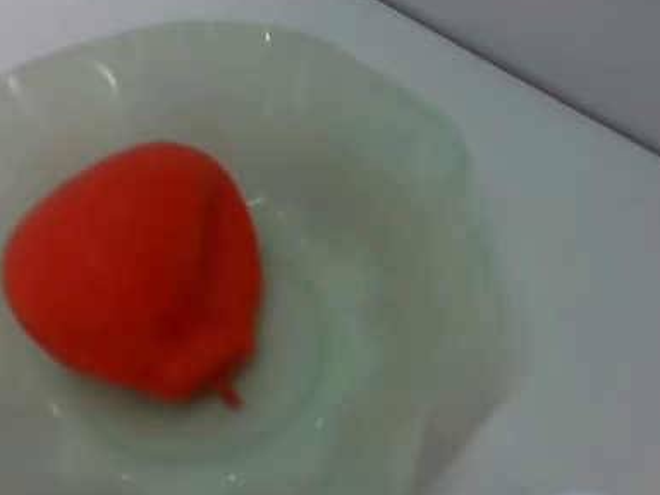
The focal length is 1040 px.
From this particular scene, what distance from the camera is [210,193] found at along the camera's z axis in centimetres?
35.6

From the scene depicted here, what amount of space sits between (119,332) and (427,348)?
0.338 ft

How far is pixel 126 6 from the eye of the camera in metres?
0.48

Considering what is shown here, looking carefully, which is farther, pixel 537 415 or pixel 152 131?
pixel 152 131

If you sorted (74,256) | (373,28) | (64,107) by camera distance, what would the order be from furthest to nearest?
(373,28)
(64,107)
(74,256)

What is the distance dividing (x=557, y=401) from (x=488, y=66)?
15.8cm

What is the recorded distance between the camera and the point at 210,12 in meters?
0.48

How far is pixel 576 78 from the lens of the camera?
411 millimetres

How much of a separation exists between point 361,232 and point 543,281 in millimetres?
69

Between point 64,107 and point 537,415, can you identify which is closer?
point 537,415

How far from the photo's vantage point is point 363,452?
1.134ft

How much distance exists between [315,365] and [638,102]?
0.16 meters

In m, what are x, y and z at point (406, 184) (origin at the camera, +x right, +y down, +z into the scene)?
(0.027, -0.022, 0.371)

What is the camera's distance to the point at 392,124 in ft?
1.22

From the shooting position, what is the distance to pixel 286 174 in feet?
1.31

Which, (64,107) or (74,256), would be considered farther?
(64,107)

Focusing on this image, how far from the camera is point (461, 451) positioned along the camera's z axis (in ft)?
1.13

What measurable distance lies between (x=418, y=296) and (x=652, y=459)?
0.318ft

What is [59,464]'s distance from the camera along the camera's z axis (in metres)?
0.35

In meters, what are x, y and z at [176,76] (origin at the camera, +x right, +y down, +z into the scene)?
(-0.056, -0.062, 0.395)

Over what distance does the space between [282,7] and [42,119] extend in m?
0.13

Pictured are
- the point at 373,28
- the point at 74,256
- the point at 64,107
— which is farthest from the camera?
the point at 373,28

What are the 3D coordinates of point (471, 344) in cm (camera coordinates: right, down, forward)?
(5.0, 3.5, 36.7)
